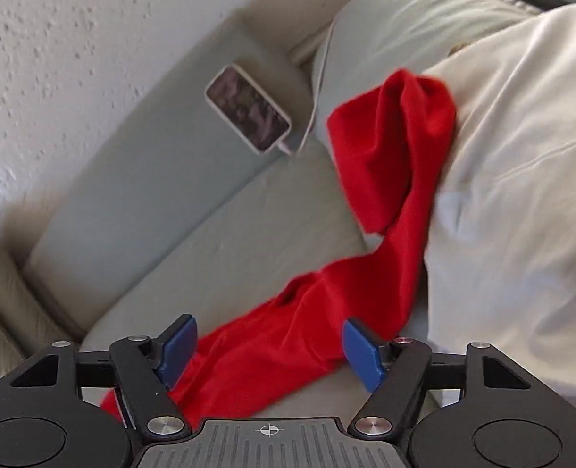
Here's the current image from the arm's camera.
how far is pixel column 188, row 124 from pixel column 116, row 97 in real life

about 233 millimeters

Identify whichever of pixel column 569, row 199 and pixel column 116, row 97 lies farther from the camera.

pixel column 116, row 97

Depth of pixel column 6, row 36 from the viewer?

about 496 millimeters

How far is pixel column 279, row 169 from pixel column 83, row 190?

about 453 millimeters

